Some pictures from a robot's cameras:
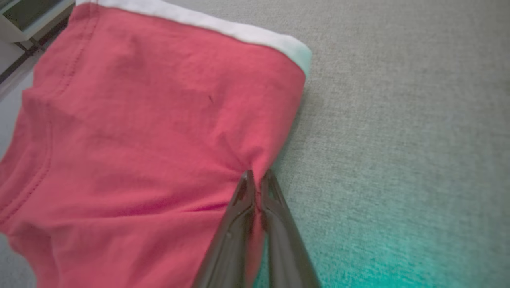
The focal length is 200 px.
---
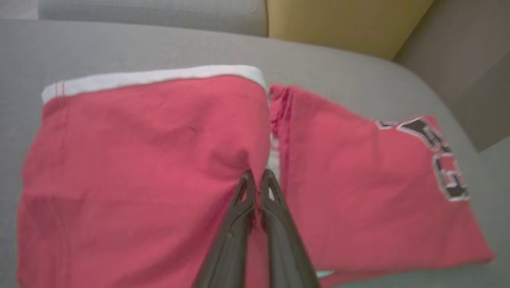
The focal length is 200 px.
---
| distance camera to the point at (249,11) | 48.8 cm |
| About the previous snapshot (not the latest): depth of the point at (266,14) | 17.6 cm |
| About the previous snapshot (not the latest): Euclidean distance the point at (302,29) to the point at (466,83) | 10.7 cm |
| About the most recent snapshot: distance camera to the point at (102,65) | 23.4 cm |
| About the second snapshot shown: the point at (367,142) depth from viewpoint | 17.7 cm |
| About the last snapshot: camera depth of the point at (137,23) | 43.6 cm |
